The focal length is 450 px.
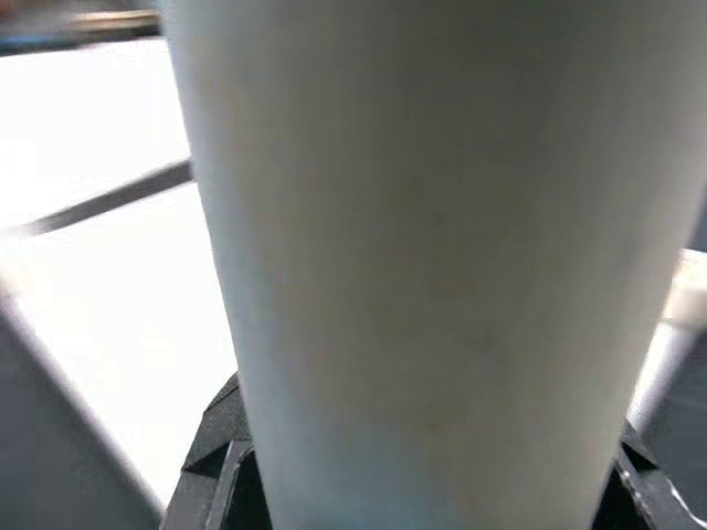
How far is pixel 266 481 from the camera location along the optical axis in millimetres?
63

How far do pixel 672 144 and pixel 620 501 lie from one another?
50mm

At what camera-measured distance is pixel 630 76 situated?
0.129 ft

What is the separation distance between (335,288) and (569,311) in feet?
0.081

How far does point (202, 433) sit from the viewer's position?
6.9cm

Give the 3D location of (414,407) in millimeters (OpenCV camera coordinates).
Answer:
(7, 17, 52)

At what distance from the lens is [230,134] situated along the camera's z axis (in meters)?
0.045

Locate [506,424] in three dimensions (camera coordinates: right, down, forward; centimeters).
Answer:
(1.8, 1.9, 5.3)

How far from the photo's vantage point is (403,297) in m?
0.046

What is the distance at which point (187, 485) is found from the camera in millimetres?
62

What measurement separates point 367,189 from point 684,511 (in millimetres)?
62

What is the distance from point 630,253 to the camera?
0.047 m

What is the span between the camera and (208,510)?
0.198 ft

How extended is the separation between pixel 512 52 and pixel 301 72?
1.8 cm

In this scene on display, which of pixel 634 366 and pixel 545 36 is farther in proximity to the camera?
pixel 634 366

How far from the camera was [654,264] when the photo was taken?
4.9 cm

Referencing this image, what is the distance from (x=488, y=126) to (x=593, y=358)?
0.031 metres

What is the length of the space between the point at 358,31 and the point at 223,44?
0.013 m

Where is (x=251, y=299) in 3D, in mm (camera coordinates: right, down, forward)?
(-12, 4, 53)
